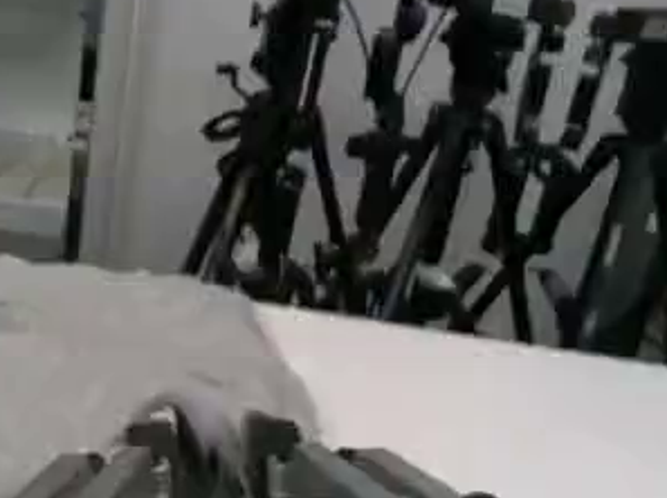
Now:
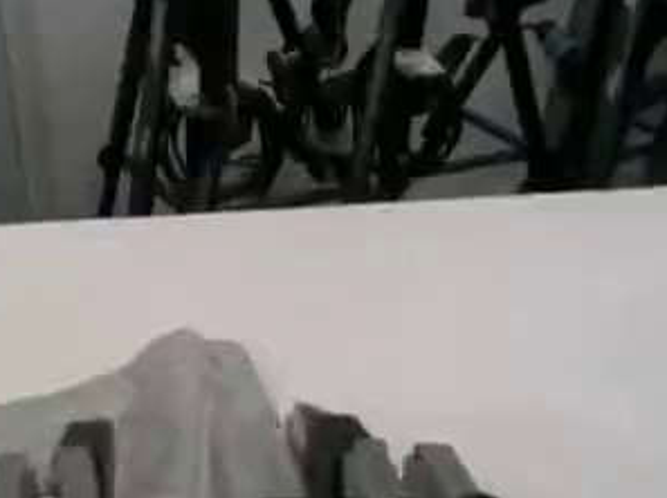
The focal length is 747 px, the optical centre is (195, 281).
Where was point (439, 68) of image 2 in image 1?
[451, 285]
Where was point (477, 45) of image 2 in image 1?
[489, 276]
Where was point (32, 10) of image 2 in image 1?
[135, 178]
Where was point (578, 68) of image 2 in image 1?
[568, 309]
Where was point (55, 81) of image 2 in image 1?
[138, 237]
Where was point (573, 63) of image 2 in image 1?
[566, 305]
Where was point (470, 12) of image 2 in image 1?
[486, 249]
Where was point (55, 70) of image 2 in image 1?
[140, 228]
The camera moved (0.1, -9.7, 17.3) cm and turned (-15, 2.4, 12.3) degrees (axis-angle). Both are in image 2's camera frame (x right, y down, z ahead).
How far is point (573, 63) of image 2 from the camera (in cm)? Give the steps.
In image 1: (566, 305)
Lens distortion: small
Without the rotation = (566, 305) rotated by (15, -2.4, -12.3) degrees = (517, 30)
Shift in x = 517 - 573 = -56 px
Pixels from centre = 517 - 195 = 322 px
Depth = (focal length * move right - pixels from centre * move ahead) / shift = (747 * 0.1 - 322 * 17.3) / (-56) = (74.7 - 5570.6) / (-56) = -5495.9 / (-56) = 98.1 cm
